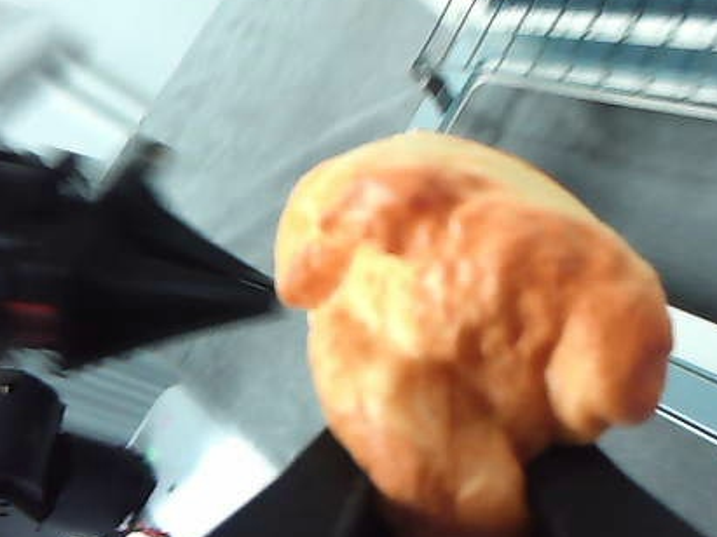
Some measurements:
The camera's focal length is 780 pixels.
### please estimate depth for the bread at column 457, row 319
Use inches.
3.3 inches

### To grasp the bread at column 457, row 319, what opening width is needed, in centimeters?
4.3 centimeters

